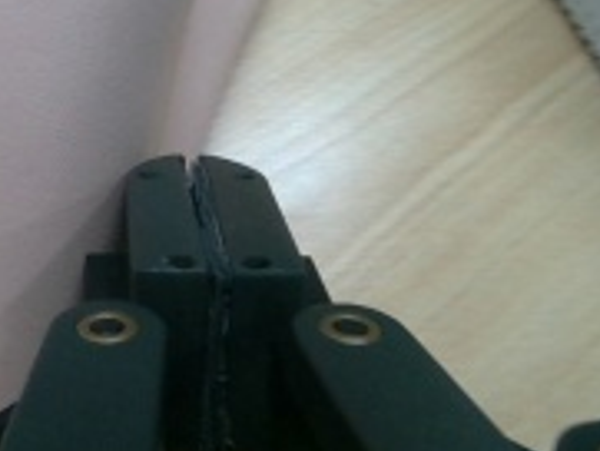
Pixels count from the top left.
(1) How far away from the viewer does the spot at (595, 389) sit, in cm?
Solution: about 16.4 centimeters
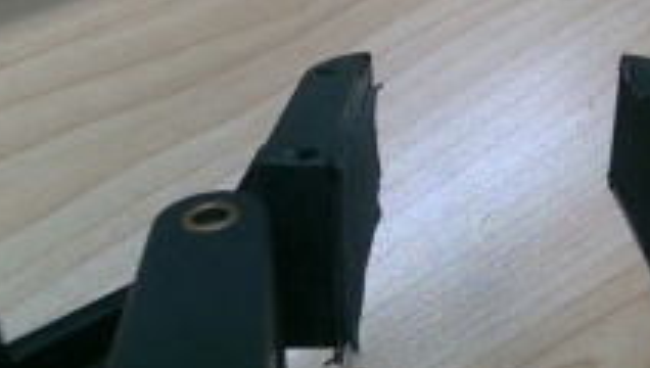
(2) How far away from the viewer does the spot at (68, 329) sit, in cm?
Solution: about 7.5 centimeters
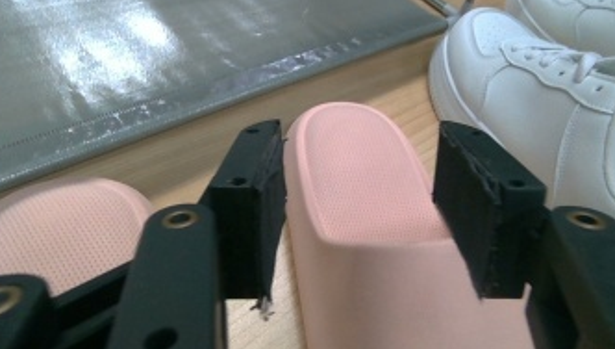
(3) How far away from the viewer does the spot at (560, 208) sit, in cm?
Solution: about 7.3 centimeters
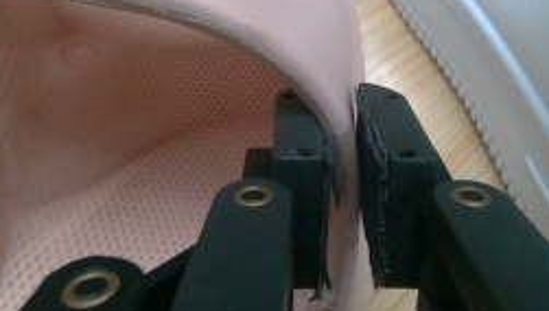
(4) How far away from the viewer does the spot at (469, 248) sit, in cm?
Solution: about 6.0 centimeters
